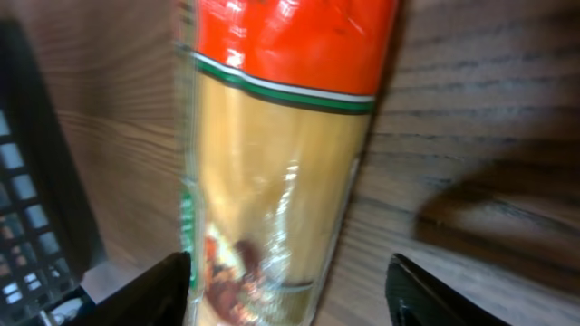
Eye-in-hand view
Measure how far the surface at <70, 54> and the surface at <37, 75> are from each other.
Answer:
around 5.1 in
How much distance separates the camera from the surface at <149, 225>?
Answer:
around 10.3 in
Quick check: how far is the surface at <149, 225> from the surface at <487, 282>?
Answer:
around 10.0 in
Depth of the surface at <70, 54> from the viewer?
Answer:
around 10.1 in
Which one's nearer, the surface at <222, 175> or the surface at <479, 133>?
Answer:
the surface at <479, 133>
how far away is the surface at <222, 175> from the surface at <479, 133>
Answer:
around 3.3 in
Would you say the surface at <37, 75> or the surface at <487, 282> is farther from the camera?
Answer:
the surface at <37, 75>
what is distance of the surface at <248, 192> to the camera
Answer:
around 4.2 in
